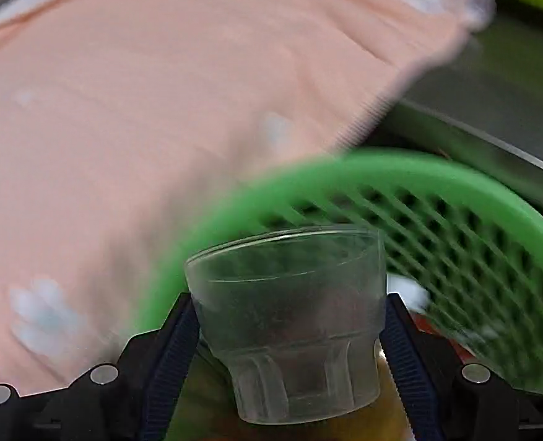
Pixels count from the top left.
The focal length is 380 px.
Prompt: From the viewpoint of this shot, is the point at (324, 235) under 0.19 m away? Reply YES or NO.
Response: YES

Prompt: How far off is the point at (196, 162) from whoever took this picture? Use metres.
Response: 0.212 m, roughly.

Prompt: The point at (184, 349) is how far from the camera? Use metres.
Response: About 0.101 m.

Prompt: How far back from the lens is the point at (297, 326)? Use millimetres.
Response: Estimated at 99 mm.

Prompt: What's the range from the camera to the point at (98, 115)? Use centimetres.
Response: I'd estimate 24.2 cm.

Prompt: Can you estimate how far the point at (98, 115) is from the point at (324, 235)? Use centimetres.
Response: Around 20.9 cm.

